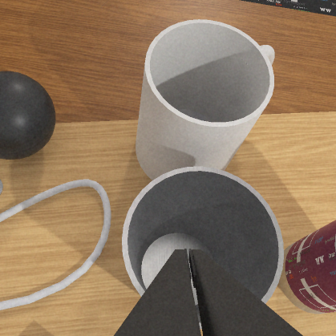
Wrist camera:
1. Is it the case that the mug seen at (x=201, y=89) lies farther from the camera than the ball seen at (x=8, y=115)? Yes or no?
yes
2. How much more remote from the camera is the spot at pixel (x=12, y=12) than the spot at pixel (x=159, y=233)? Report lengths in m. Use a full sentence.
The depth of the spot at pixel (x=12, y=12) minus the depth of the spot at pixel (x=159, y=233) comes out to 0.088 meters.
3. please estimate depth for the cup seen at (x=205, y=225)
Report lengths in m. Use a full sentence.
The scene depth at the cup seen at (x=205, y=225) is 0.280 meters.
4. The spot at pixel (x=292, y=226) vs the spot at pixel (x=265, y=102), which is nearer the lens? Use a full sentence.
Of the spot at pixel (x=292, y=226) and the spot at pixel (x=265, y=102), the lower depth value goes to the spot at pixel (x=265, y=102).
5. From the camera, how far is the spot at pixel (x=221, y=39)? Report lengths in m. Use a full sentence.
In this image, the depth of the spot at pixel (x=221, y=39) is roughly 0.270 meters.
